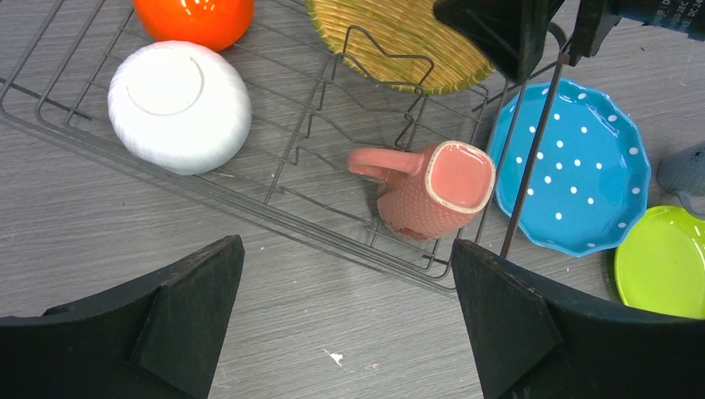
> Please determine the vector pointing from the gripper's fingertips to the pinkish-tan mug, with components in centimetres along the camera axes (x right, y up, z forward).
(6.4, 3.4, 10.1)
